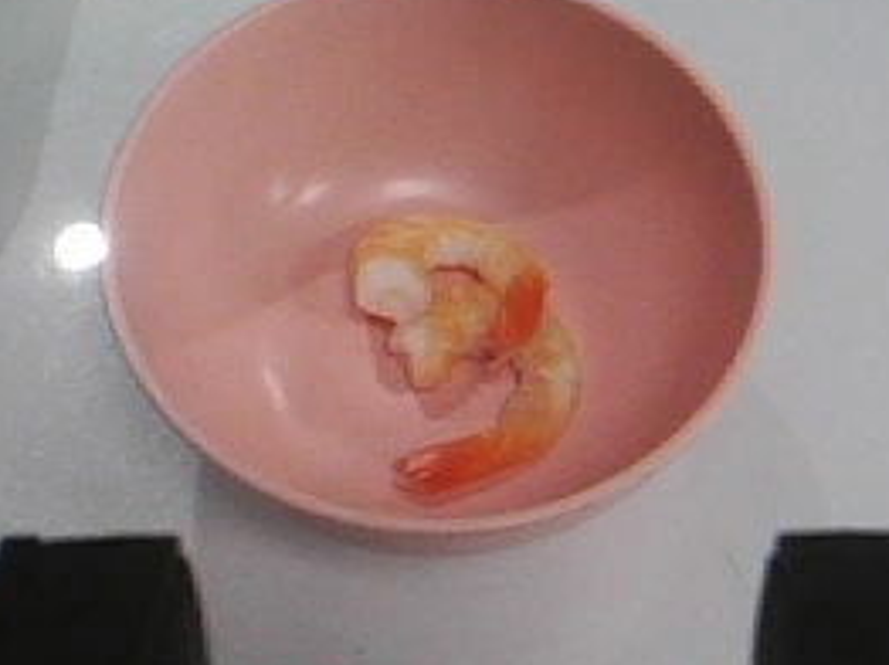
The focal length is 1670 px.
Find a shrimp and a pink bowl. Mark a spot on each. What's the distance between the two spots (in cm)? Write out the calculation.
Shrimp: at (537, 408), depth ~ 35.6 cm
Pink bowl: at (364, 96), depth ~ 37.9 cm
Offset across the image ~ 7.8 cm
Depth offset = 37.9 - 35.6 = 2.3 cm
Total distance = sqrt(offset across the image**2 + depth offset**2) = sqrt(7.8**2 + 2.3**2) = 8.1 cm
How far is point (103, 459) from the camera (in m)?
0.369
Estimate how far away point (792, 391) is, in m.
0.381
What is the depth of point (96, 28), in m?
0.435
